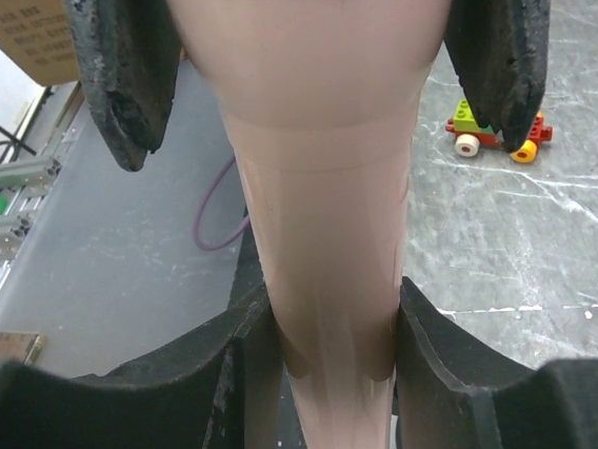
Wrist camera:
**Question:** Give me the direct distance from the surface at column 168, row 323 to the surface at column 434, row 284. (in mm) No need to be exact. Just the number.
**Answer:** 311

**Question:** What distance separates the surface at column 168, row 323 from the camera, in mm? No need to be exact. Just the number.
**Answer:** 557

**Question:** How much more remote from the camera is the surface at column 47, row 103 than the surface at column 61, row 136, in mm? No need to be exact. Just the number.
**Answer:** 1668

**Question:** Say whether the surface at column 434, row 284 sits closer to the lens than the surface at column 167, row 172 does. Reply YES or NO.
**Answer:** YES.

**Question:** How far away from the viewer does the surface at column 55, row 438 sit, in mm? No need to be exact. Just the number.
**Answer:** 43

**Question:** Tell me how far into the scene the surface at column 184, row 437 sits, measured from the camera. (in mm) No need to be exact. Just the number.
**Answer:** 63

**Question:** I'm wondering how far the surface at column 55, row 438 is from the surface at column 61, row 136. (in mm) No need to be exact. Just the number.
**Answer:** 944

